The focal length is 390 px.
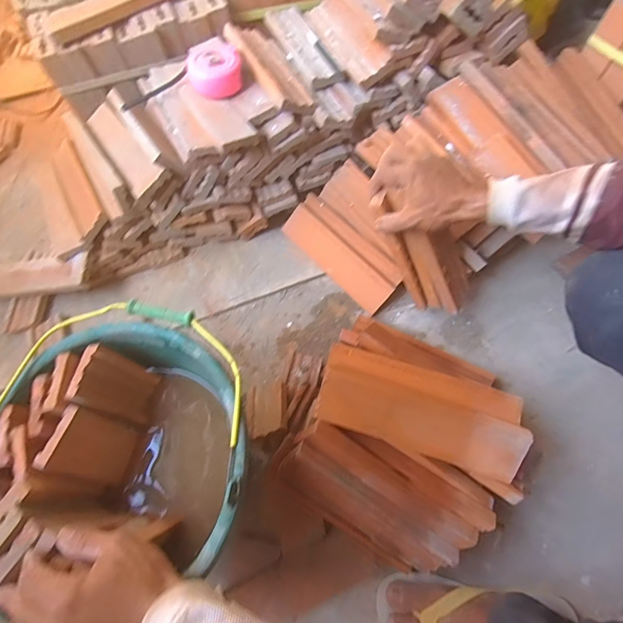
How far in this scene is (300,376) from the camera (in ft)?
2.089

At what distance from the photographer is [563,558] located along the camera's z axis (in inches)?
20.98

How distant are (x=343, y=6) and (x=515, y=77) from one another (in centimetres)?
32.2

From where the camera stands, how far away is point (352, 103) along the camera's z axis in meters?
0.639

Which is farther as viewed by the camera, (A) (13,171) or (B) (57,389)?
(A) (13,171)

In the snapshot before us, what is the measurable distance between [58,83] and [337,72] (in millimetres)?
490

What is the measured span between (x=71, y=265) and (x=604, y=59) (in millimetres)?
994

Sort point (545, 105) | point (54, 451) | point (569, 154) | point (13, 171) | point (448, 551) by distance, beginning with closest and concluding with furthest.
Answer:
point (54, 451) → point (448, 551) → point (569, 154) → point (545, 105) → point (13, 171)

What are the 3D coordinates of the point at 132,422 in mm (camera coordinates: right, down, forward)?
(-218, 135, 479)

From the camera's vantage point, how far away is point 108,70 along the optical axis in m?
0.707

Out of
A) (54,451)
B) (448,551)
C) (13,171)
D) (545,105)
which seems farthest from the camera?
(13,171)

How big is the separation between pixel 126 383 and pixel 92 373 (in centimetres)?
4.7

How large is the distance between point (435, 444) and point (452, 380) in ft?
0.259

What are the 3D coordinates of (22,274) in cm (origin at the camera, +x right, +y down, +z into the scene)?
(-50.2, -6.5, 68.3)

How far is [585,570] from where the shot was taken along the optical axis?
52.7 centimetres

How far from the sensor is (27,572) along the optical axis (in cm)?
32.2

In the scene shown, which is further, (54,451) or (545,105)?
(545,105)

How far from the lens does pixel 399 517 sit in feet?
1.523

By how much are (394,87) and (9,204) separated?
0.802m

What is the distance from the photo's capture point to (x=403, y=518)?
1.522 feet

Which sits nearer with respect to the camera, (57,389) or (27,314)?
(57,389)

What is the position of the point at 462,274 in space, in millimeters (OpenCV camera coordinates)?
(243, -59, 631)

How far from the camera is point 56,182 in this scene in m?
0.724
